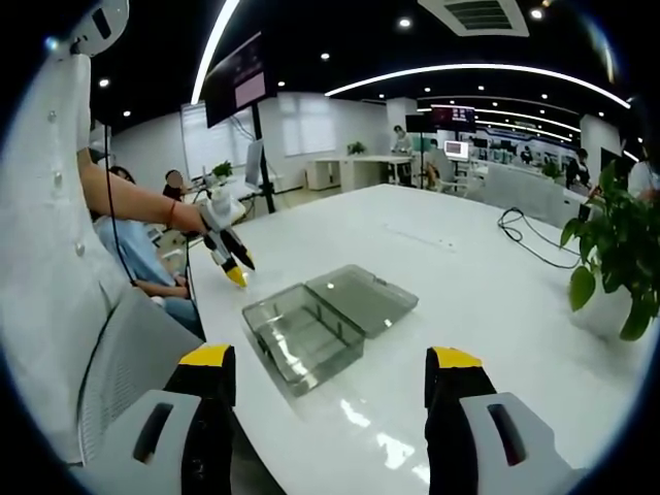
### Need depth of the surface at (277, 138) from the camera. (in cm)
It's about 468.2 cm away.

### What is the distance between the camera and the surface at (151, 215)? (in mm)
302 mm.

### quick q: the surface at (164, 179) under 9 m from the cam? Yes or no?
Yes.

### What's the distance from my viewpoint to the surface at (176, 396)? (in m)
The surface at (176, 396) sits about 0.076 m away.

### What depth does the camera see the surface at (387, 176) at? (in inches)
The depth is 167.8 in.

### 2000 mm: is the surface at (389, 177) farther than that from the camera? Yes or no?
Yes.

